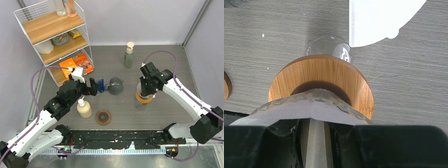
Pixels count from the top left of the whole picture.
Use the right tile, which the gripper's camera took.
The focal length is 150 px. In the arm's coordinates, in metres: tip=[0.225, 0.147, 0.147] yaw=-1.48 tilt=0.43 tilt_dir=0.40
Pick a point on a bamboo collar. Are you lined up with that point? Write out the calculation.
Bamboo collar: at (327, 72)
Where the gripper would land: (328, 59)
Offset right in the image: about 0.011 m
Offset up in the image: about 0.036 m (measured in the arm's xy plane; from this camera angle, the point appears below the landing spot)
Image right, in the arm's axes = (cos(yaw), sin(yaw)) = (cos(-1.48), sin(-1.48)) = (0.091, -0.996)
Image up, in the arm's axes = (-sin(yaw), cos(yaw)) = (0.996, 0.091)
Move = offset right * image right + offset up * image up = 0.011 * (0.091, -0.996) + 0.036 * (0.996, 0.091) = (0.037, -0.008) m
Target = tip + move = (0.225, 0.147) + (0.037, -0.008) = (0.262, 0.139) m
Distance to move = sqrt(0.037^2 + (-0.008)^2) = 0.038 m
Lined up (within 0.02 m)? 0.038 >= 0.02, so no
